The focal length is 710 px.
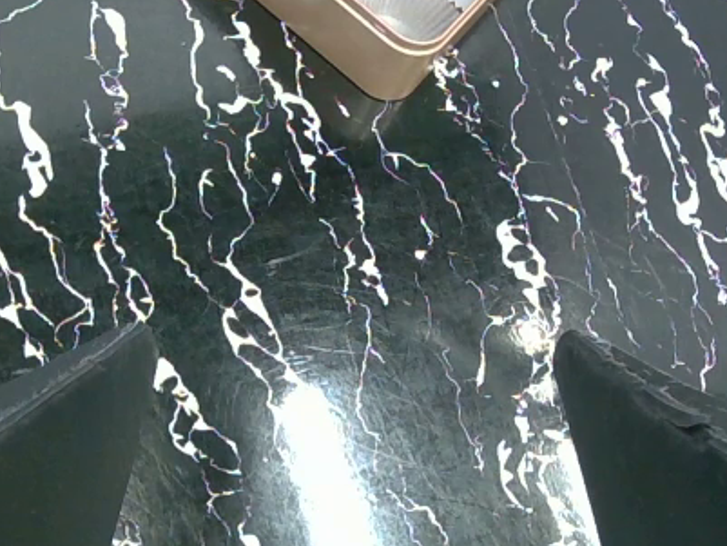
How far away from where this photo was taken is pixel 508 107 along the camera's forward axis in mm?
438

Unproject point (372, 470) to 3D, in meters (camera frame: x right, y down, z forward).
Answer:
(0.005, 0.101, 0.364)

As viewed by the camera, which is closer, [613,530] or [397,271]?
[613,530]

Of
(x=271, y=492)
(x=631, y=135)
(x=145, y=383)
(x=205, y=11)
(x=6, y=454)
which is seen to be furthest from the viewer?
(x=631, y=135)

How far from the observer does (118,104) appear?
1.231 ft

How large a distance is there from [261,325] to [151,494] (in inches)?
3.80

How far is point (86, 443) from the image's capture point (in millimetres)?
113

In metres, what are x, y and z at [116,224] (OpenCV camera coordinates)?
(-0.126, -0.025, 0.360)

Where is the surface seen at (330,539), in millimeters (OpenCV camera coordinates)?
(-16, 132, 351)

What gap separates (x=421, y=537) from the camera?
36.3 cm

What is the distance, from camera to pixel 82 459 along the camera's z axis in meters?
0.111

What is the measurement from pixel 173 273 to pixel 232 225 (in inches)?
1.58

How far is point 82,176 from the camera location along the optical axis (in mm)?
362

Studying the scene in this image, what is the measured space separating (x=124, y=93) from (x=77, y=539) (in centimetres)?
31.2

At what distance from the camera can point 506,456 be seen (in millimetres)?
385

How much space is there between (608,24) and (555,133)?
0.098 m

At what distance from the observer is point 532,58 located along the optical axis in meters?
0.451

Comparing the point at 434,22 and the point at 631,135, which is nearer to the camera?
the point at 434,22

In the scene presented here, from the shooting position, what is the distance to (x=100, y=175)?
36.4 centimetres

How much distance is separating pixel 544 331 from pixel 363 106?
168 millimetres

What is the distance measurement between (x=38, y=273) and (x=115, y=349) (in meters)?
0.248

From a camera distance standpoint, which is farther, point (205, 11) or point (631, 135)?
point (631, 135)

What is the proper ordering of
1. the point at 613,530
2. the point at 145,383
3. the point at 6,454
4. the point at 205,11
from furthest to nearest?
the point at 205,11, the point at 145,383, the point at 613,530, the point at 6,454
